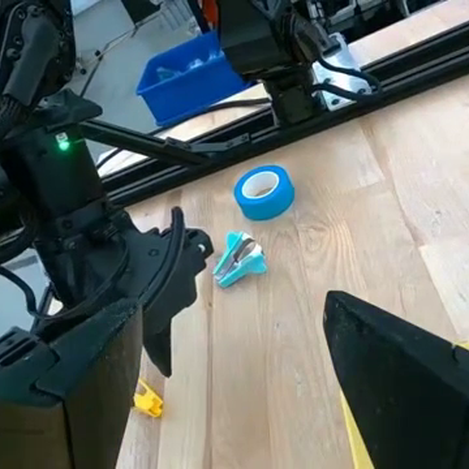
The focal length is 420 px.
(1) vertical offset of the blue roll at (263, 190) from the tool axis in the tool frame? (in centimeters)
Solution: down by 5.9 cm
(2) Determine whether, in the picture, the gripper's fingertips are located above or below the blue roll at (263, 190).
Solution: below
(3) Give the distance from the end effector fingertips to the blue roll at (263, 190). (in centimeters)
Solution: ~36.8 cm
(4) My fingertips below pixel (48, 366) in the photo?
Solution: no
